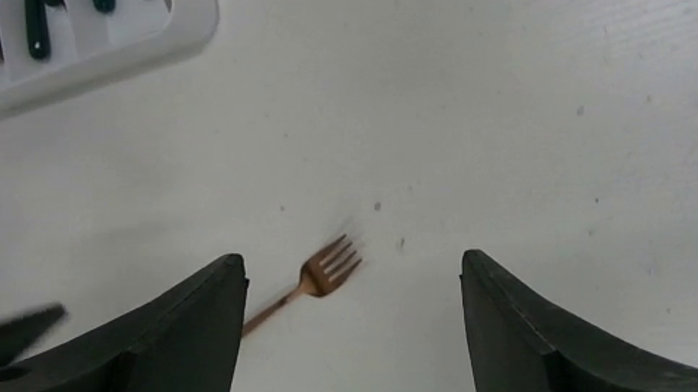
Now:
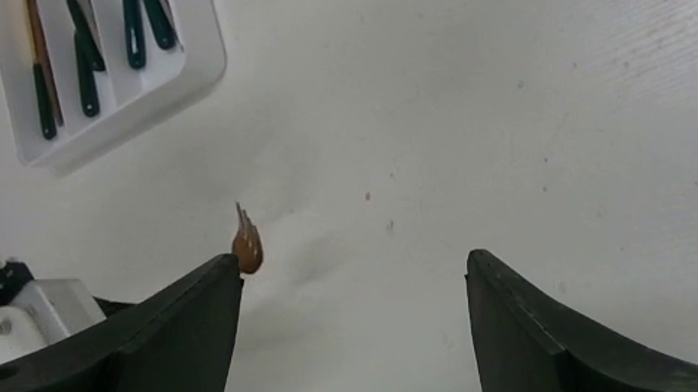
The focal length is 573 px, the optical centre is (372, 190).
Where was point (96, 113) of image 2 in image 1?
[45, 55]
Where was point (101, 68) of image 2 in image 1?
[56, 2]
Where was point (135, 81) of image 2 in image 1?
[100, 27]
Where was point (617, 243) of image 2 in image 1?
[664, 303]
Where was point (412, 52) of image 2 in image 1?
[454, 50]
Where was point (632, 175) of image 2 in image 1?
[694, 234]
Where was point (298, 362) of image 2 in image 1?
[273, 373]
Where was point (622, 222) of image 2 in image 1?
[673, 281]
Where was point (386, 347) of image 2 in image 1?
[379, 373]
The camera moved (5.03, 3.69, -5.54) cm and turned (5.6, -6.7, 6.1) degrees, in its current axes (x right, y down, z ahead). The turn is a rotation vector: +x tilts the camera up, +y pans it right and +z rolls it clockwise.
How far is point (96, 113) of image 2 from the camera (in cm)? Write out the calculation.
In image 1: (45, 55)
Lens distortion: small
Without the rotation = (45, 55) rotated by (-5.6, 6.7, -6.1) degrees = (124, 148)
Shift in y = 148 - 113 = 35 px
Pixels from centre = 148 - 190 = -42 px
Depth = (focal length × move down - pixels from centre × move ahead) / shift = (573 × 3.69 - (-42) × (-5.54)) / 35 = (2114.37 - 232.68) / 35 = 1881.69 / 35 = 53.8 cm
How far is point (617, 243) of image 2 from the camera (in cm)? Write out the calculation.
In image 1: (664, 303)
Lens distortion: small
Without the rotation = (664, 303) rotated by (-5.6, 6.7, -6.1) degrees = (777, 334)
Shift in x = 777 - 617 = 160 px
Pixels from centre = 777 - 372 = 405 px
Depth = (focal length × move right - pixels from centre × move ahead) / shift = (573 × 5.03 - 405 × (-5.54)) / 160 = (2882.19 - (-2243.7)) / 160 = 5125.89 / 160 = 32.0 cm
